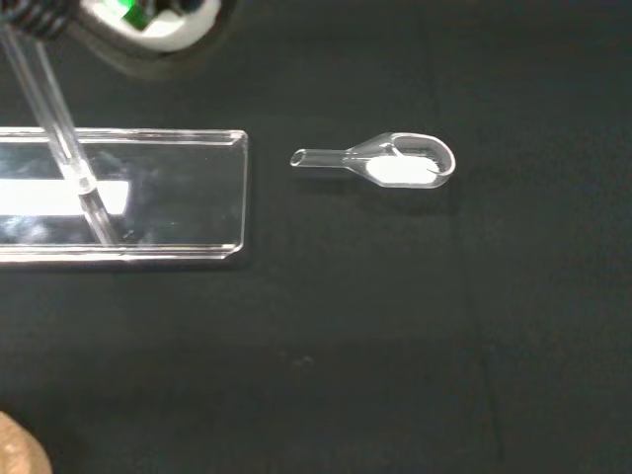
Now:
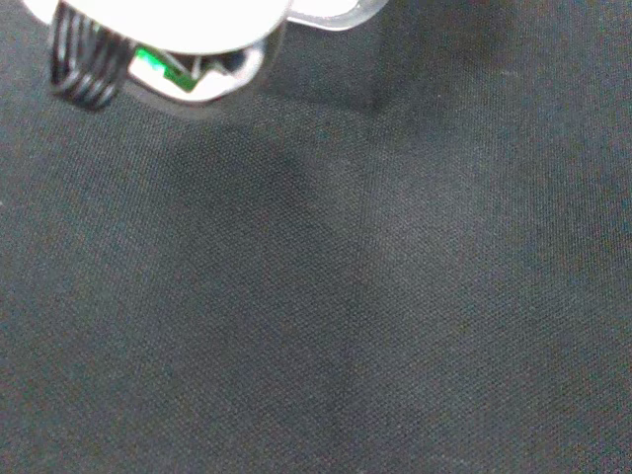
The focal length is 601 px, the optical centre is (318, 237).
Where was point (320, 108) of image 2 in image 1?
[437, 214]
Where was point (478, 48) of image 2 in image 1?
[488, 180]
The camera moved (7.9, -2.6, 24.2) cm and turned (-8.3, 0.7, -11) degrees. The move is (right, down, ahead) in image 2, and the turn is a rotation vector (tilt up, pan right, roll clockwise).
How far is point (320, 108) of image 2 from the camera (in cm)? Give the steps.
Match in image 1: (437, 214)
Lens distortion: small
Corrected for the turn = (437, 214) rotated by (8.3, -0.7, 11) degrees = (442, 149)
Parallax in x = 442 - 320 = 122 px
Pixels from centre = 442 - 318 = 124 px
Depth = (focal length * move right - pixels from centre * move ahead) / parallax = (601 * 7.9 - 124 * 24.2) / 122 = (4747.9 - 3000.8) / 122 = 1747.1 / 122 = 14.3 cm
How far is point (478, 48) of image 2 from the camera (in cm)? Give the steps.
Match in image 1: (488, 180)
Lens distortion: small
Corrected for the turn = (488, 180) rotated by (8.3, -0.7, 11) degrees = (500, 125)
Parallax in y = 125 - 48 = 77 px
Pixels from centre = 125 - 237 = -112 px
Depth = (focal length * move down - pixels from centre * move ahead) / parallax = (601 * (-2.6) - (-112) * 24.2) / 77 = (-1562.6 - (-2710.4)) / 77 = 1147.8 / 77 = 14.9 cm
